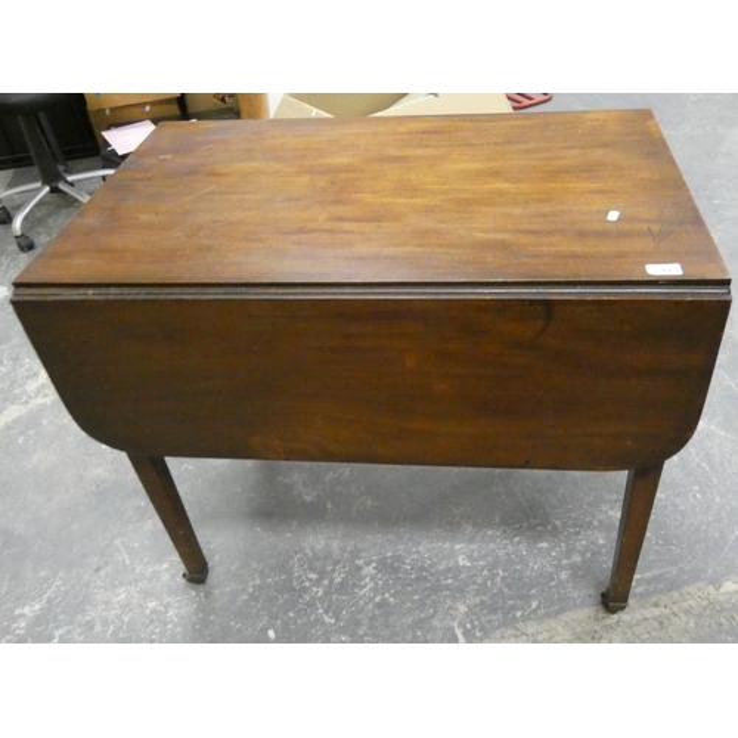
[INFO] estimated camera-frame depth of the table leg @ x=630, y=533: 1.61 meters
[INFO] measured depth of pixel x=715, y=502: 1.90 meters
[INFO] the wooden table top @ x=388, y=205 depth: 1.53 meters
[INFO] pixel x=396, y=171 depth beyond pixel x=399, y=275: 0.23 meters
